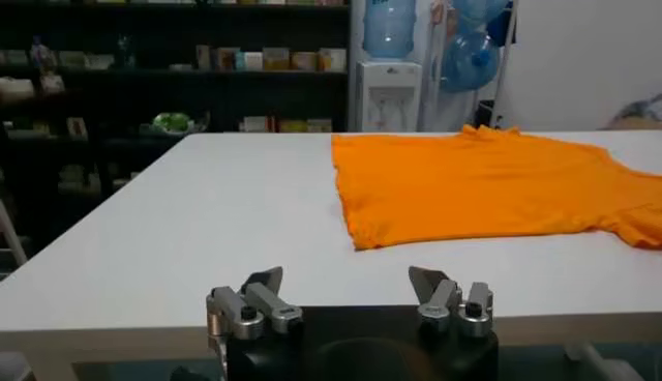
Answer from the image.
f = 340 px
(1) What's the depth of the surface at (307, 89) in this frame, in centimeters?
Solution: Around 204.7 cm.
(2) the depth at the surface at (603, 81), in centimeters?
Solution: I'd estimate 212.6 cm.
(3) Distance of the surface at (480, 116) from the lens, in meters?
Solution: I'd say 2.063 m.
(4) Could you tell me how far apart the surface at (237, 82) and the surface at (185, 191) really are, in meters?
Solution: approx 1.671 m
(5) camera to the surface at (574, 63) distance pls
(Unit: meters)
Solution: The depth is 2.079 m.
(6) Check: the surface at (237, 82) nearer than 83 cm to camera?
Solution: No
